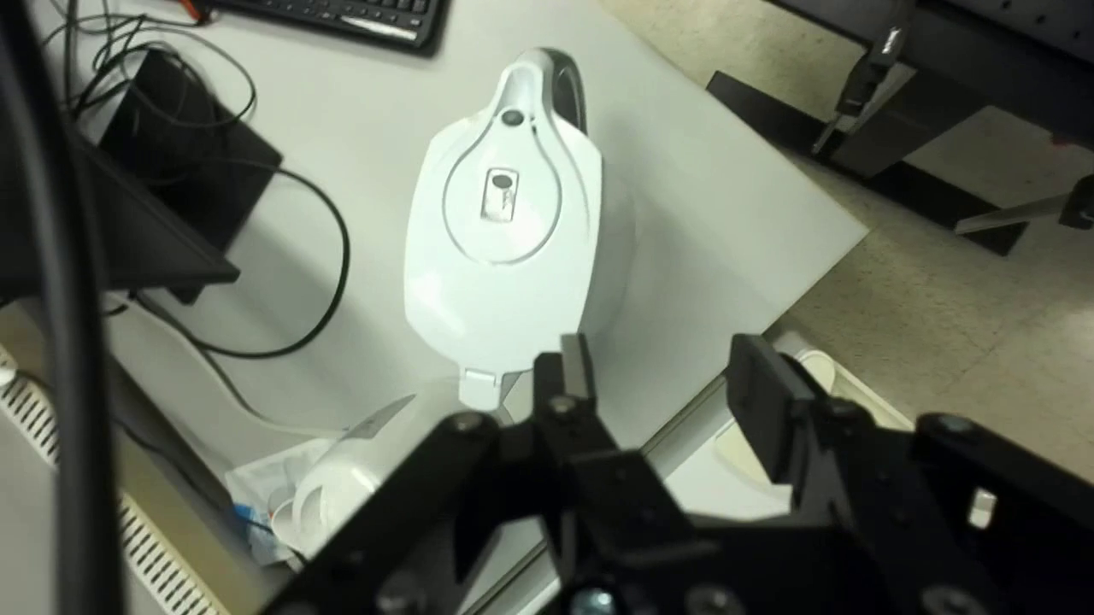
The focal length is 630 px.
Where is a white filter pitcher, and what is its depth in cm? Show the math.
Position in the image: (503, 283)
Edges: (404, 306), (603, 162)
Span in the image = √((603 − 404)² + (306 − 162)²) = 246 px
Actual span ≈ 18.1 cm
Depth = focal length × actual span / span in the image = 630 × 18.1 / 246 = 46.4 cm
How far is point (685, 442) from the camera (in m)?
0.650
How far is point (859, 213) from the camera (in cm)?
146.0
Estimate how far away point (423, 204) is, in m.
0.446
